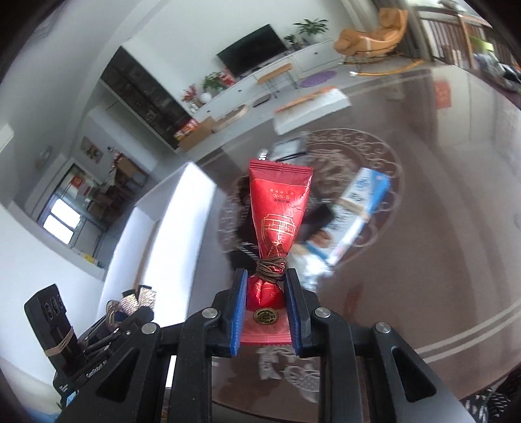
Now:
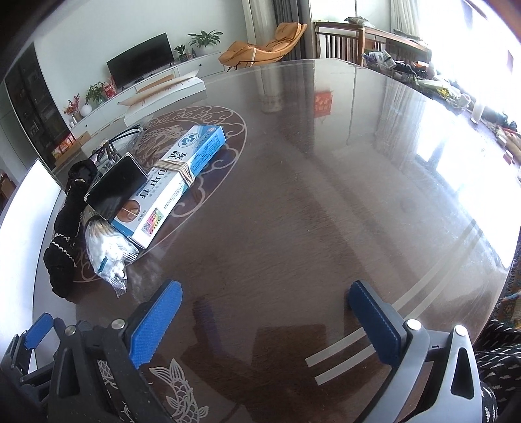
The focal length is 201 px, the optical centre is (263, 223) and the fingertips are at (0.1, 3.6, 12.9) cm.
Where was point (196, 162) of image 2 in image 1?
[371, 206]
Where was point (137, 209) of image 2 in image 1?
[328, 239]
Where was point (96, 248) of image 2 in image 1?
[301, 266]
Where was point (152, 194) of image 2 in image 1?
[341, 230]
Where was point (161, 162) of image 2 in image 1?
[342, 200]
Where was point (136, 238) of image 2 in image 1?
[329, 261]
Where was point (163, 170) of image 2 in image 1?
[346, 210]
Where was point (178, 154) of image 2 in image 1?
[356, 196]
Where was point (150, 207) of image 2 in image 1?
[340, 240]
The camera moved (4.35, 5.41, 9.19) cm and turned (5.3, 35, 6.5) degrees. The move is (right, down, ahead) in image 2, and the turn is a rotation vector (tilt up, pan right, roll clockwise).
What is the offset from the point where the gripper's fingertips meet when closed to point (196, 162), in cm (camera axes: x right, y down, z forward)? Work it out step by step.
Same point in image 1: (371, 206)
Lens distortion: large, but it mostly cancels out here
Without the rotation = (371, 206) rotated by (-5.3, -35, -6.5) degrees = (238, 222)
Disparity in y = 222 - 162 = 60 px
Pixels from centre = 222 - 223 = -1 px
Depth = (focal length * move down - pixels from centre * move ahead) / disparity = (201 * 5.41 - (-1) * 9.19) / 60 = (1087.41 - (-9.19)) / 60 = 1096.6 / 60 = 18.3 cm
Right of the camera: about -6.6 cm
Down from the camera: about -6.0 cm
From the fingertips = (right, down, depth) - fingertips = (-6.6, -6.0, 18.3) - (0.1, 3.6, 12.9) = (-6.7, -9.6, 5.4) cm
Would closing now pinch that exact spot? no
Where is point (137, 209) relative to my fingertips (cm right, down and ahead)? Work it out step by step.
Same point in image 1: (328, 239)
Lens distortion: too large to triangulate
Estimated depth: about 14.7 cm
Right of the camera: about -10.8 cm
Down from the camera: about -1.2 cm
From the fingertips = (right, down, depth) - fingertips = (-10.8, -1.2, 14.7) - (0.1, 3.6, 12.9) = (-10.9, -4.8, 1.8) cm
Would closing now pinch that exact spot? no
